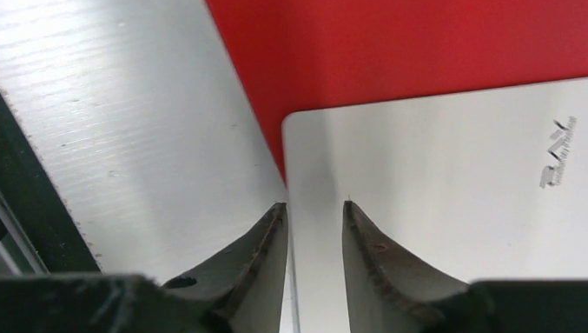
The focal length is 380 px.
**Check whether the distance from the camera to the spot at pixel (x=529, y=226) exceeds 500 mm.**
No.

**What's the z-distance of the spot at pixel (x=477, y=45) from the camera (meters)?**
0.166 m.

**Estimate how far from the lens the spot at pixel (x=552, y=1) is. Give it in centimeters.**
16.4 cm.

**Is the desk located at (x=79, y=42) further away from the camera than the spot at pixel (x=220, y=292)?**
Yes.

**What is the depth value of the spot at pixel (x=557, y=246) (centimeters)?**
25.1 cm.

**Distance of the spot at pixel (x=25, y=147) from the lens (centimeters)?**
15.7 cm.

